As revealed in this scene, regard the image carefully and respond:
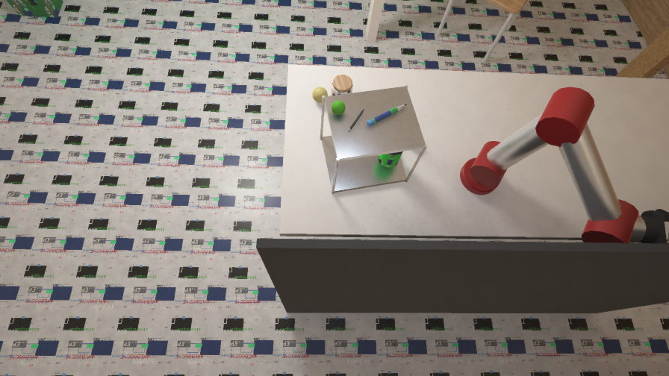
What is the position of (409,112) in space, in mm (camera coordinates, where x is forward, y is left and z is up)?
(1246, -235, 238)

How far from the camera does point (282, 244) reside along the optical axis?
841 mm

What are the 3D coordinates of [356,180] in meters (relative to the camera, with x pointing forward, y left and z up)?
(1.416, -0.078, 0.025)

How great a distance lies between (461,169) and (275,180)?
3.920 feet

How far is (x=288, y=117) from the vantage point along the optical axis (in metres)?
1.519

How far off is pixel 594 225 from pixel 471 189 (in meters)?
0.425

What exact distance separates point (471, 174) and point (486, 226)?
0.190 meters

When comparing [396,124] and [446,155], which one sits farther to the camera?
[446,155]

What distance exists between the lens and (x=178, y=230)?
2.193m

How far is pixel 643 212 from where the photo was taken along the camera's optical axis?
1123 mm

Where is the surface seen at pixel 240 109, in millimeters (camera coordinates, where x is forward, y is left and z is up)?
(2522, 599, 500)

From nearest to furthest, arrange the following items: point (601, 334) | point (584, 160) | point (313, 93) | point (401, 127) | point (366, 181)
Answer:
point (584, 160)
point (401, 127)
point (366, 181)
point (313, 93)
point (601, 334)

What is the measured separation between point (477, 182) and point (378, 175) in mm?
355

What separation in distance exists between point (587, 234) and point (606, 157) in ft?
2.078

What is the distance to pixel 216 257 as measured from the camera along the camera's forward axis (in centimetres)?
214.8

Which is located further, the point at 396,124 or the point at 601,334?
the point at 601,334

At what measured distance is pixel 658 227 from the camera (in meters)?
1.067

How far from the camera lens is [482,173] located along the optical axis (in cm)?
133.3

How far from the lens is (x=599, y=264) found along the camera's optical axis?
3.292 feet

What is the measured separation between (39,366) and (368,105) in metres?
1.981

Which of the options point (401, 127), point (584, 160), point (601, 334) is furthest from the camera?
point (601, 334)

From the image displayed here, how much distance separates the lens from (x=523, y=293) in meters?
1.462

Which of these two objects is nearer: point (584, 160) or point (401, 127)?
point (584, 160)
